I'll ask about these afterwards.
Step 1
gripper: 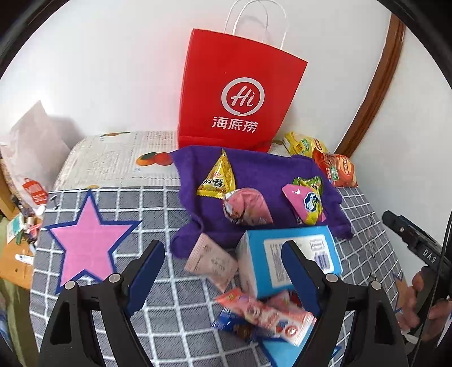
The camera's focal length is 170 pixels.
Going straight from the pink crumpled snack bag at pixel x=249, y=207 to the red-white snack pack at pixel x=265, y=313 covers 156 millimetres.
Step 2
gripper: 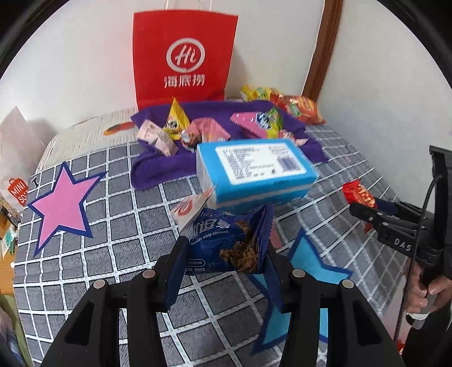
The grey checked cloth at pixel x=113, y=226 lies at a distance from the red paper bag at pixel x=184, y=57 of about 350 millimetres.
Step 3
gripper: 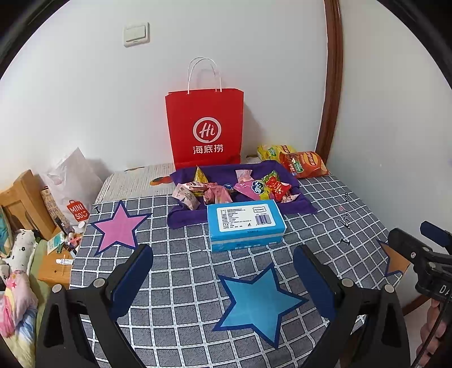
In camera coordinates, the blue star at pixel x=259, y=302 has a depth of 261 millimetres.
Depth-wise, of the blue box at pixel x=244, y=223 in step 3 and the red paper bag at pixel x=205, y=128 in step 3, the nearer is the blue box.
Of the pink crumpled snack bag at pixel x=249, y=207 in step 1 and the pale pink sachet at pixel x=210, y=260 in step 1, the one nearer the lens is the pale pink sachet.
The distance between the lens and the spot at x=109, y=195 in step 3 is 489 millimetres.
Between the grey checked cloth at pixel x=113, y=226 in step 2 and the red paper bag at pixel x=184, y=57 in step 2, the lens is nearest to the grey checked cloth.
